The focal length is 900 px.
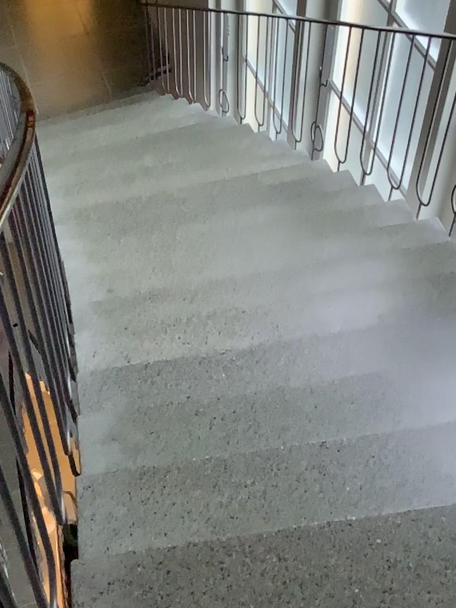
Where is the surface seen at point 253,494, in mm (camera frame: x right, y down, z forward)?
(58, 431, 2026)

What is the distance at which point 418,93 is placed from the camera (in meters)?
4.30

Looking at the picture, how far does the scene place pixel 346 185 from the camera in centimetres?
468

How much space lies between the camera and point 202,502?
2008mm

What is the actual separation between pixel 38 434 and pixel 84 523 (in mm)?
515

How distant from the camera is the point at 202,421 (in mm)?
2394

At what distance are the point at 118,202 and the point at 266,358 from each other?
7.54 feet

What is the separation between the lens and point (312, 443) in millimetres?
2223

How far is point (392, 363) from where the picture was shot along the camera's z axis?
8.62 ft

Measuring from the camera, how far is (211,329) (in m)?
3.03

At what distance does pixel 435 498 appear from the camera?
78.5 inches

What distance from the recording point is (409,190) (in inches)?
168

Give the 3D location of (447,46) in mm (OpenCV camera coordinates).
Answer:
(944, -1106, 3843)

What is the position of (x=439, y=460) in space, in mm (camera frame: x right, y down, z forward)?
(500, 370, 2107)

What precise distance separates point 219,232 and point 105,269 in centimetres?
62
